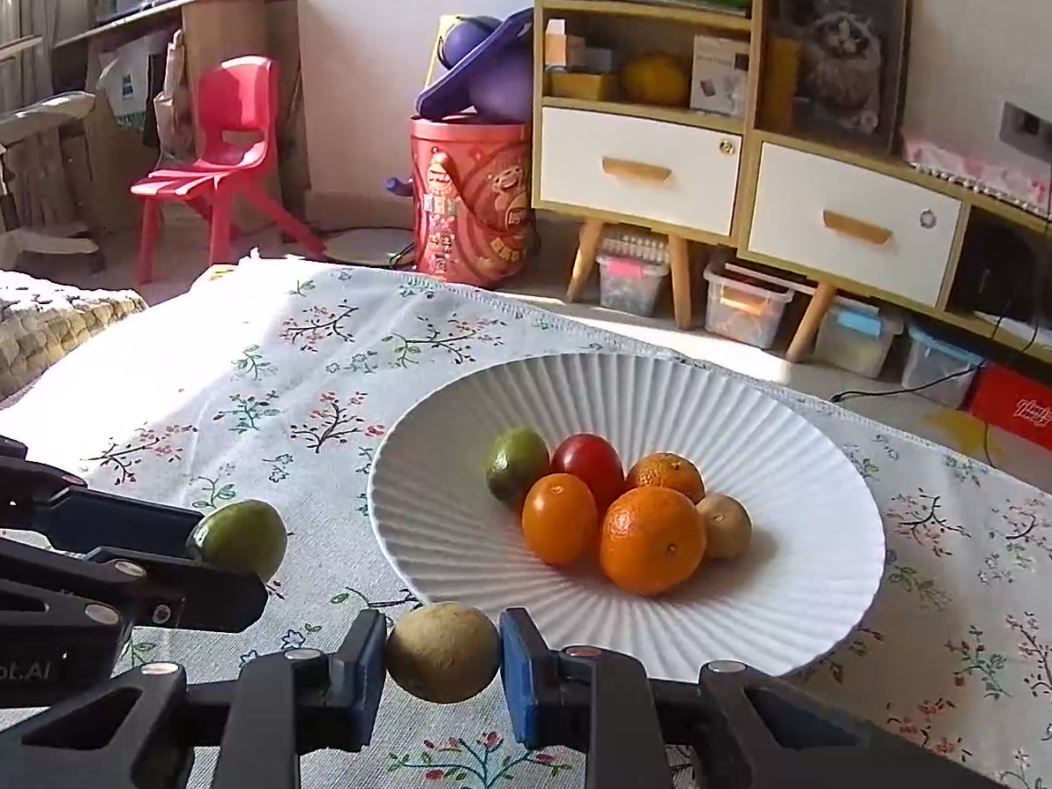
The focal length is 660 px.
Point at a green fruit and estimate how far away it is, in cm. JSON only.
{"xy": [242, 539], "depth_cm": 17.6}
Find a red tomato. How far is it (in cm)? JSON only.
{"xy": [585, 456], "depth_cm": 26.6}
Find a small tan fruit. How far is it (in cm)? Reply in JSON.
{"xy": [727, 524], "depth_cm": 23.9}
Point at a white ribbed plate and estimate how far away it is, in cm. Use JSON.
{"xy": [777, 606], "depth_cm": 21.1}
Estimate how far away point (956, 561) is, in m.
0.259
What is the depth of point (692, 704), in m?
0.084
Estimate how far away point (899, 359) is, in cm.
100.2
